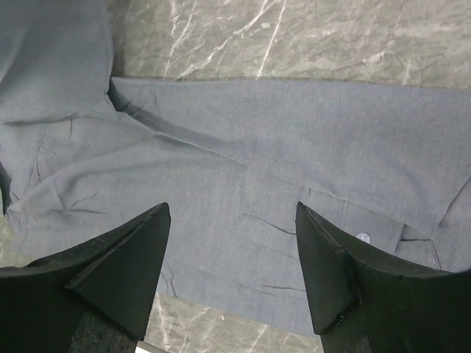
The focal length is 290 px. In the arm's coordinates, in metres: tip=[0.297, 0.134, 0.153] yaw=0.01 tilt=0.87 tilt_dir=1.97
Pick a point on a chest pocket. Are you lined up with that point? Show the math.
Chest pocket: pixel (265, 232)
Where the gripper would land if lowered vertically: (297, 182)
Offset right in the picture ≈ -0.033 m
Offset up in the picture ≈ -0.052 m
Picture right, in the arm's axes = (cos(yaw), sin(yaw)) = (cos(0.01), sin(0.01)) = (1.000, 0.010)
Picture up, in the arm's axes = (-sin(yaw), cos(yaw)) = (-0.010, 1.000)
Move = offset right * picture right + offset up * picture up = -0.033 * (1.000, 0.010) + (-0.052) * (-0.010, 1.000) = (-0.032, -0.052) m
Goal = tip + move = (0.297, 0.134) + (-0.032, -0.052) = (0.265, 0.082) m
Distance to move = sqrt((-0.032)^2 + (-0.052)^2) = 0.061 m
Lined up (within 0.02 m)? 0.061 >= 0.02, so no
